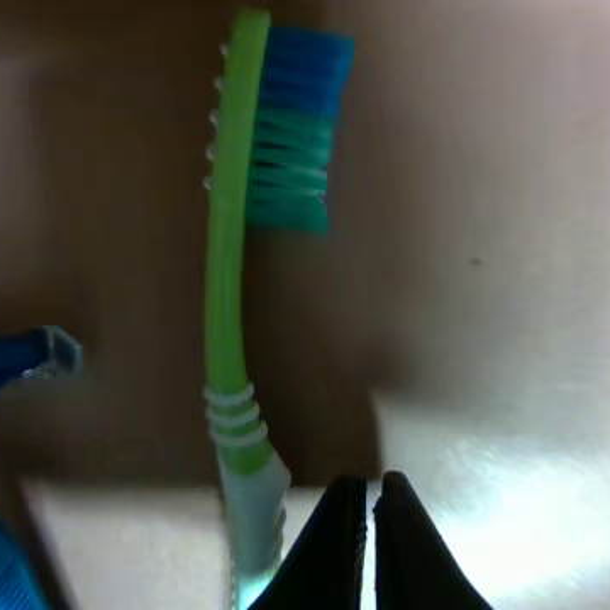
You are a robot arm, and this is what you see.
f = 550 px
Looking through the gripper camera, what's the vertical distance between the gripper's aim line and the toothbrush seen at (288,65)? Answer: It's 0.068 m up.
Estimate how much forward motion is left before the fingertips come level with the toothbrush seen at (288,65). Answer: Approx. 0.021 m.
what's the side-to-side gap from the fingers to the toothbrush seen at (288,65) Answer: My estimate is 0.010 m to the left.
